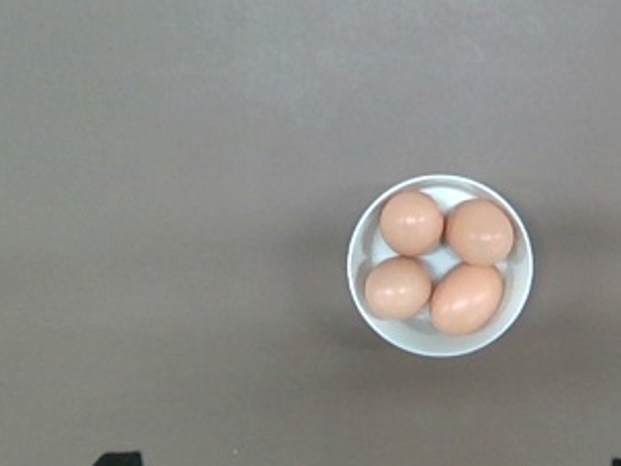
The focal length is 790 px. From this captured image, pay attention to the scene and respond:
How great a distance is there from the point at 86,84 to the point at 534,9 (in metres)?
0.31

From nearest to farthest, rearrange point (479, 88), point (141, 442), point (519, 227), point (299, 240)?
point (519, 227) → point (479, 88) → point (299, 240) → point (141, 442)

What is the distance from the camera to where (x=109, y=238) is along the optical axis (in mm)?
587

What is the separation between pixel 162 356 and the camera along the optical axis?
1.958 feet

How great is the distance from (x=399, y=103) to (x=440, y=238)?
99mm

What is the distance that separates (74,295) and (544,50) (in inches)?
14.73

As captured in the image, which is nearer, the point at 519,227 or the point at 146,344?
the point at 519,227

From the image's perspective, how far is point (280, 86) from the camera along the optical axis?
0.55 meters

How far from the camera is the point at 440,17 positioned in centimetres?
52.6

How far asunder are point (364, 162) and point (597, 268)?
0.18 m

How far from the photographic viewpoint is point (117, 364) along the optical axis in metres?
0.60

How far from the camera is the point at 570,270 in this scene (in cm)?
54.2

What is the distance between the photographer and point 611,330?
0.55 meters

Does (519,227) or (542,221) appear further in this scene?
(542,221)

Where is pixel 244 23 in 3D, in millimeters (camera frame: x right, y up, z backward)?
(-44, 144, -547)

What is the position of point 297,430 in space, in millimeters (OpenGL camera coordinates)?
(-8, -143, -592)

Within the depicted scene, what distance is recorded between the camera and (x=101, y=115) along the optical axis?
0.57 meters

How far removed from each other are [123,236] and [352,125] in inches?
7.09

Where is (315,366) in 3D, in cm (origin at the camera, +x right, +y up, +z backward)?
(0.5, -9.6, -58.2)

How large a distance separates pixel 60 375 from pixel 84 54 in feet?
0.76

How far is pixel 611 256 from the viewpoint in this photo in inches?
21.12

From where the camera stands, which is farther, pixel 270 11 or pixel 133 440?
pixel 133 440

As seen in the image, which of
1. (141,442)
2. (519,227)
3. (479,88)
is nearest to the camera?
(519,227)
